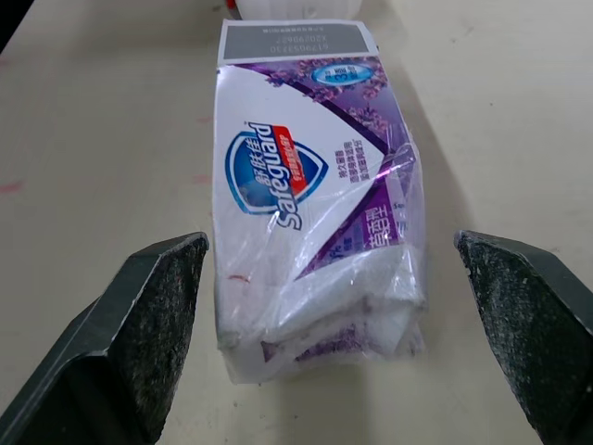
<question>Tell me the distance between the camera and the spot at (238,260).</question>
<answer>Around 8.4cm.</answer>
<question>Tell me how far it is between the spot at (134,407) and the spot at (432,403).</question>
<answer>Straight line: 7.0cm.</answer>
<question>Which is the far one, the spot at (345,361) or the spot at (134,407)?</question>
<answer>The spot at (345,361) is more distant.</answer>
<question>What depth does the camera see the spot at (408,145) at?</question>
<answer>Its depth is about 10.3cm.</answer>
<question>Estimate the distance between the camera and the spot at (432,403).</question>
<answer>It's roughly 9.1cm from the lens.</answer>
